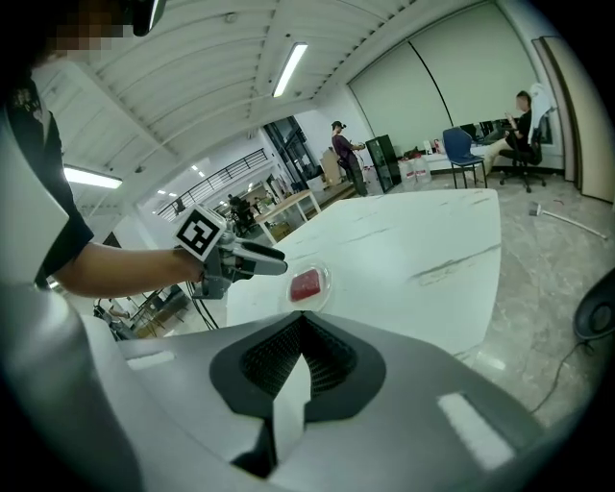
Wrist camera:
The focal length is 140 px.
How far apart, point to point, are pixel column 398, row 167 and the meat located at column 306, row 284 (cm)? Just the number.
Answer:
346.3
depth from camera for the plate located at column 325, row 279
Measure in cm. Just the number.
Answer:
30.1
How far is the plate located at column 325, row 279 located from pixel column 425, row 232 (cm)? Just the number.
Answer:
24.1
What distance is the meat located at column 306, row 284 from the camera at (cm)? Just the number.
Answer:
30.1
the depth at pixel column 398, row 167 (cm)? Just the number.
Answer:
261.1
